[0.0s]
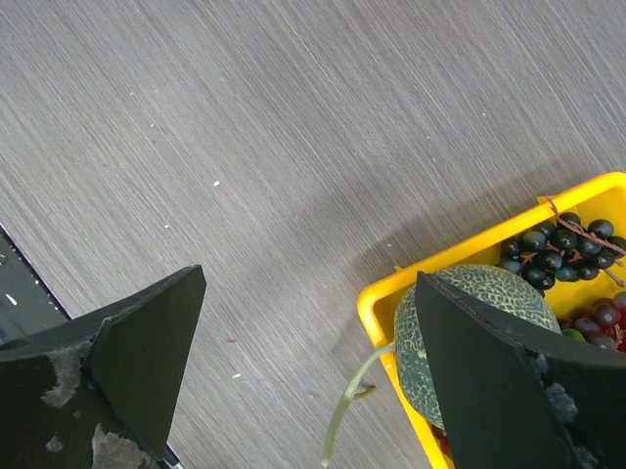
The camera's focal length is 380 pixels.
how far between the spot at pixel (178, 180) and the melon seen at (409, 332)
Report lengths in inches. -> 9.7 inches
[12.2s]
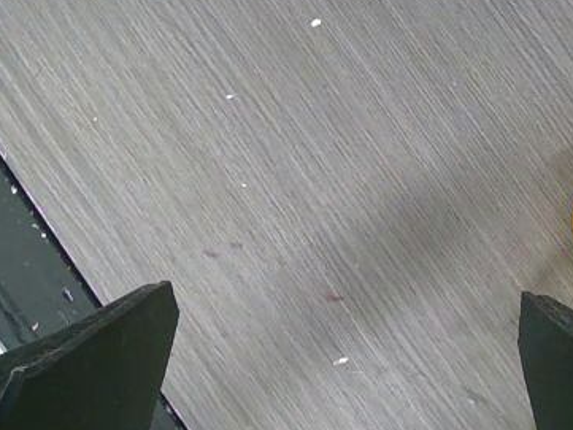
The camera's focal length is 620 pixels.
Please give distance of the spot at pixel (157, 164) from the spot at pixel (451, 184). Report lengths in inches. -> 6.4 inches
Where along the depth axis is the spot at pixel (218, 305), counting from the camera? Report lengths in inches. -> 13.9 inches
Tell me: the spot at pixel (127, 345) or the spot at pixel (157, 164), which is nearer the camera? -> The spot at pixel (127, 345)
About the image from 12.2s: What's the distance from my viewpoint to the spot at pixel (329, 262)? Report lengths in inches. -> 13.5 inches
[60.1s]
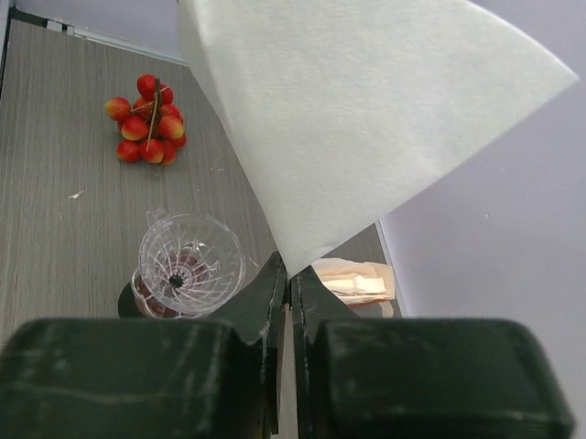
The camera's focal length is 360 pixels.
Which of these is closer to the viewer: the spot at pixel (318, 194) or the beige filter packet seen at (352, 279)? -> The spot at pixel (318, 194)
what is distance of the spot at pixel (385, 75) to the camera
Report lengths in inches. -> 4.6 inches
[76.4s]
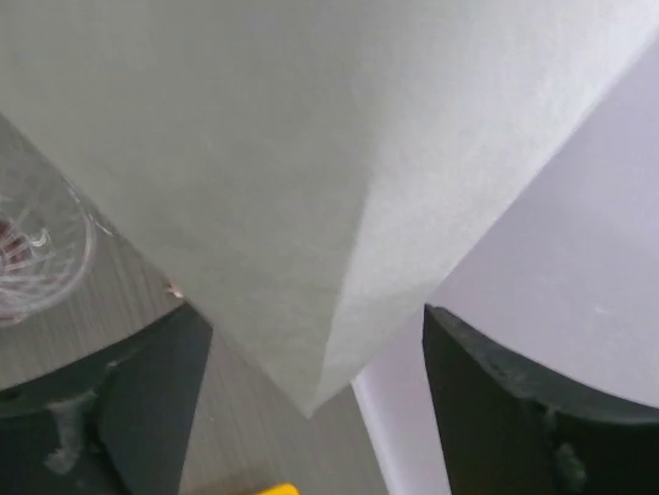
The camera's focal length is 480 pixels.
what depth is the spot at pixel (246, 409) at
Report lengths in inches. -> 23.7 inches
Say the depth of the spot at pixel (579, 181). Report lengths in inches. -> 22.8 inches
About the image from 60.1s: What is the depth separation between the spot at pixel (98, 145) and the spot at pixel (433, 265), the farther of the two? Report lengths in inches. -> 6.7 inches
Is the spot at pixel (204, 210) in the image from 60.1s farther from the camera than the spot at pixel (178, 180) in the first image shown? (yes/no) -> Yes
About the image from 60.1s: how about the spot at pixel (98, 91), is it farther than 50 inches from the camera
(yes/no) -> No
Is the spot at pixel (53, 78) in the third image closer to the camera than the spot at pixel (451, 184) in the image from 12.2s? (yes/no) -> No
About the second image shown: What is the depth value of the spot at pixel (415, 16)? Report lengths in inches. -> 13.0 inches
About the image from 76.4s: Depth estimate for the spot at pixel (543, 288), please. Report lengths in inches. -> 24.1 inches
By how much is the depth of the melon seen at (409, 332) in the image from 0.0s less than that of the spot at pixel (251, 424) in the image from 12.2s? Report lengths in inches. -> 3.9 inches
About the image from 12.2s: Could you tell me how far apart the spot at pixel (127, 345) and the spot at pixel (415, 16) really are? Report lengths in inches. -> 10.4 inches
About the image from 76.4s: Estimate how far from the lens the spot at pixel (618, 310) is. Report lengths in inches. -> 22.3 inches
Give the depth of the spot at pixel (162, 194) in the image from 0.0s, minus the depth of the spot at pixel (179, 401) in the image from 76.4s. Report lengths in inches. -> 9.6 inches
